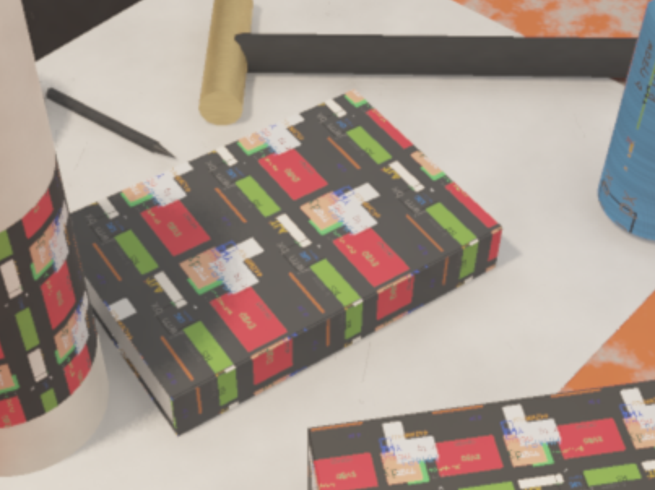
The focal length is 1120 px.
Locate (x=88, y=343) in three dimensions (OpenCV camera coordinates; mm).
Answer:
(-107, 44, 498)

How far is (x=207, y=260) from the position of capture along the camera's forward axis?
0.564 metres

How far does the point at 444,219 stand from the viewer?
0.585 metres

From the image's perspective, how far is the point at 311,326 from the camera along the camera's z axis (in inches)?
21.14

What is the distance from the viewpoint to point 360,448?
1.513 feet

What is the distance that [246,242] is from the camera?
1.879 ft

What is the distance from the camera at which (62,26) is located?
111.0 centimetres

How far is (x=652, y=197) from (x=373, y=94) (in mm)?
193

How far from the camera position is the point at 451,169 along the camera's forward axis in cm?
65.7

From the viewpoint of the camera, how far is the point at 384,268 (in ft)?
1.842

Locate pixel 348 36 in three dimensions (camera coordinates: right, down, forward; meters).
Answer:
(0.013, -0.131, 0.701)

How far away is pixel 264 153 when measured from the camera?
0.618 meters

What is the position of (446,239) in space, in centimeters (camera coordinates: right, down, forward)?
(6.1, -0.3, 57.6)
